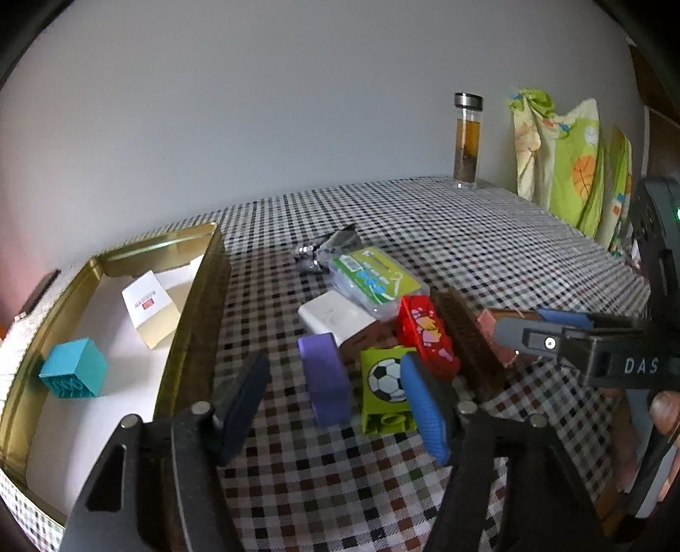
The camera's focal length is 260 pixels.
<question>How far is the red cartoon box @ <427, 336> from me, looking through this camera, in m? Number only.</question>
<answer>0.138</answer>
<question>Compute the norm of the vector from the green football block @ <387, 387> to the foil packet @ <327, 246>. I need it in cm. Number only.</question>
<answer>14.0</answer>
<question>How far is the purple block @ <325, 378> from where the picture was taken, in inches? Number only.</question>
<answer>4.5</answer>
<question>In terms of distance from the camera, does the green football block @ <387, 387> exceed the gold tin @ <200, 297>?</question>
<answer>no</answer>
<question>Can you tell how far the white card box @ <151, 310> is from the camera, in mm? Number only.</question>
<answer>167</answer>
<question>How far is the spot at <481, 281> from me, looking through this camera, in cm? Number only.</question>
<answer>22.4</answer>
